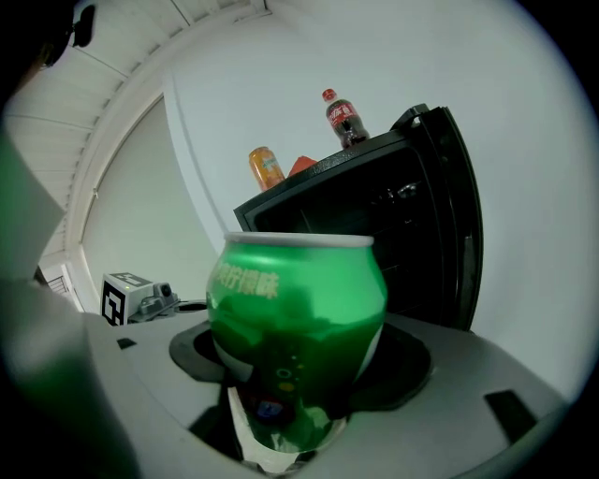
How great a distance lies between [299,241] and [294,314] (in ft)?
0.130

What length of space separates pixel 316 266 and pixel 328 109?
335mm

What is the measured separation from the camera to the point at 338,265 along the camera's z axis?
7.8 centimetres

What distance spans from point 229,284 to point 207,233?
729mm

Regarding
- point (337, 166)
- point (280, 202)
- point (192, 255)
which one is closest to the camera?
point (337, 166)

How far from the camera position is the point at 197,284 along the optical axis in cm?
79.5

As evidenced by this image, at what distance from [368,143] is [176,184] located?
0.922 metres

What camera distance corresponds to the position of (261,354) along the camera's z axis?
0.234 ft

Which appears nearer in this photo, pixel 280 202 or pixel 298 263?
pixel 298 263

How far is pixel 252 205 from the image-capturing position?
263 millimetres

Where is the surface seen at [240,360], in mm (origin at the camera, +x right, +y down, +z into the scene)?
(-40, 82, 73)

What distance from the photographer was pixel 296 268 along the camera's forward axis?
0.076 metres

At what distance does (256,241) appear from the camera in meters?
0.079

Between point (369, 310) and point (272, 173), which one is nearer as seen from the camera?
point (369, 310)

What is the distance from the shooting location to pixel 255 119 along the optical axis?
19.03 inches

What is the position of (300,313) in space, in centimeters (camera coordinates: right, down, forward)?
(0.0, 4.1, 7.1)

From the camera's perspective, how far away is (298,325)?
0.228 feet

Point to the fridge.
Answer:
[393,233]
